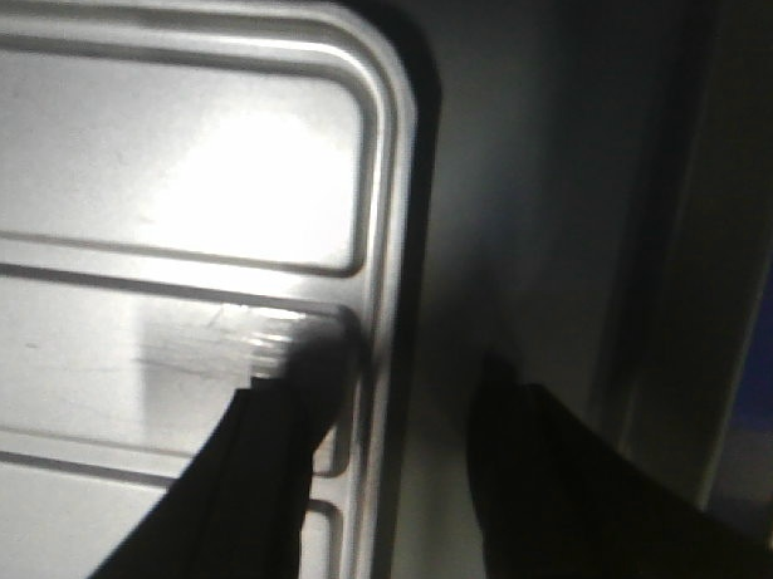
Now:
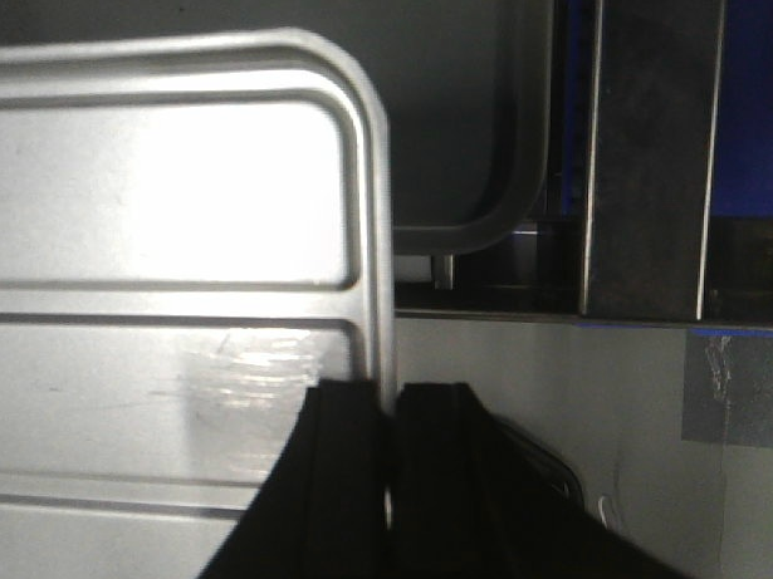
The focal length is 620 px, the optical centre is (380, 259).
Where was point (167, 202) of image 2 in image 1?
[314, 180]
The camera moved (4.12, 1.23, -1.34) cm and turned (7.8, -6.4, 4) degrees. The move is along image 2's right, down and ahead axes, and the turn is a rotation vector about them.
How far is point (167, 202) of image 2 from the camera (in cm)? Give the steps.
Match in image 1: (314, 180)
Lens distortion: small
With the camera's turn undone = (314, 180) rotated by (-7.8, 6.4, -4) degrees = (381, 267)
Shift in x = 381 - 167 = 214 px
Pixels from centre = 381 - 380 = 1 px
Depth = (focal length × move right - pixels from centre × move ahead) / shift = (620 × 4.12 - 1 × (-1.34)) / 214 = (2554.4 - (-1.34)) / 214 = 2555.74 / 214 = 11.9 cm
